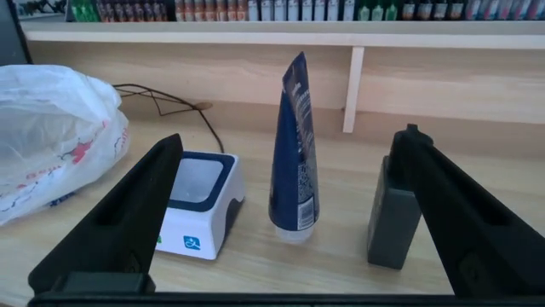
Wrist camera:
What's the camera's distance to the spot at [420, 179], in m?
0.104m
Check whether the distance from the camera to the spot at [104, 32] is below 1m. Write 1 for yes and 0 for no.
1
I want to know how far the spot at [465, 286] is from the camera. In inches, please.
3.2in
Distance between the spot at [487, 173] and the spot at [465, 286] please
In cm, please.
40.9cm
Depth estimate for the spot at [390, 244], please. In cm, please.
26.2cm
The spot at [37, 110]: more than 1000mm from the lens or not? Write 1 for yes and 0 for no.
0
